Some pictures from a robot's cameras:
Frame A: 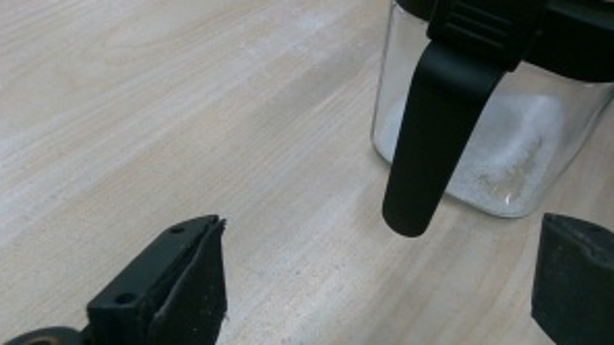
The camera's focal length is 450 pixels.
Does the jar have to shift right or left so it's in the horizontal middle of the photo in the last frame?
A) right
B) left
B)
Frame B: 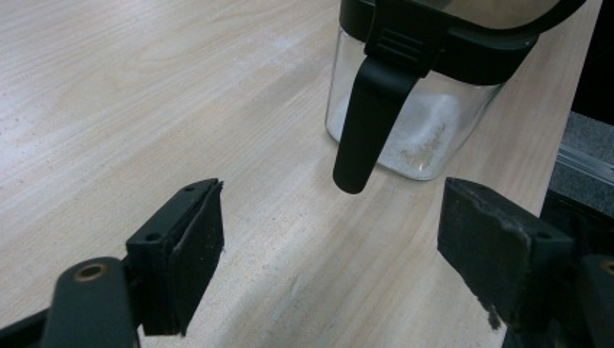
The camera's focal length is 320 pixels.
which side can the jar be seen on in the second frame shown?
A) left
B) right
B)
